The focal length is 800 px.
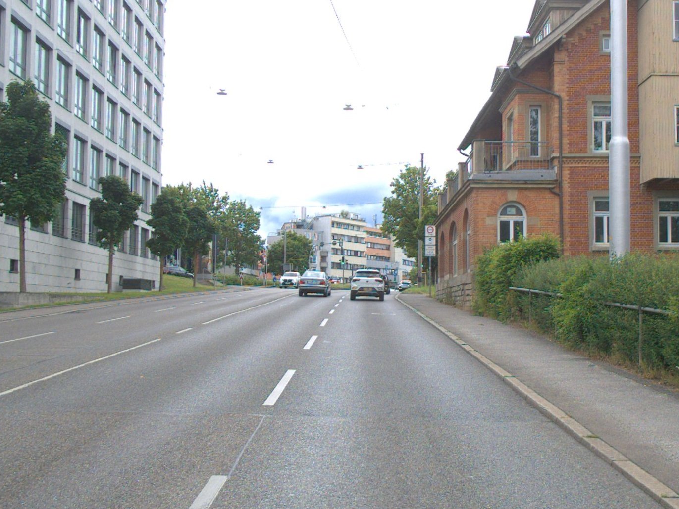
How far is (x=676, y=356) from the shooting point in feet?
32.2

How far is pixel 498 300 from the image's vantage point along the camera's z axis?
2347 centimetres

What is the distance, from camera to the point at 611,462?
20.9 feet

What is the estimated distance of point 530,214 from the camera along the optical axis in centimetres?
2839

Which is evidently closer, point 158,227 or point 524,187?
point 524,187

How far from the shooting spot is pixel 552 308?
16.9m

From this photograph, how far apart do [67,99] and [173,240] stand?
12.8 meters

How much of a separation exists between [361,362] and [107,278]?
1573 inches

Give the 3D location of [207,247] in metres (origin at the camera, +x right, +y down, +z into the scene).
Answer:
(-10.61, -0.50, 65.32)

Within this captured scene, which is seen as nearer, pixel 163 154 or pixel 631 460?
pixel 631 460

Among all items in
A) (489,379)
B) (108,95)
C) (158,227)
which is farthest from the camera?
(158,227)

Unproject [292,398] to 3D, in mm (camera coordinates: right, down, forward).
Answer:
(-535, 1589, 9273)

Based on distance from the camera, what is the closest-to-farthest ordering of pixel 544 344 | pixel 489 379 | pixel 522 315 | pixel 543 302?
pixel 489 379
pixel 544 344
pixel 543 302
pixel 522 315

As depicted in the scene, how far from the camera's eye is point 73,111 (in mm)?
44416

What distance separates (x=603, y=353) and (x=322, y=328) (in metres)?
8.80

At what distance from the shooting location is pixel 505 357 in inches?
532

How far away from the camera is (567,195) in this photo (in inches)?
1119

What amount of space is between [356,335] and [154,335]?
4.47m

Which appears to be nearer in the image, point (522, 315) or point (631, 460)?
point (631, 460)

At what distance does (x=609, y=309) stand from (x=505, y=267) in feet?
29.7

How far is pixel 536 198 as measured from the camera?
28.4 m

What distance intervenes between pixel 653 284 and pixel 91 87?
41.7 metres

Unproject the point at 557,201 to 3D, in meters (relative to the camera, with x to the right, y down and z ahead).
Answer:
(7.84, -1.83, 28.41)
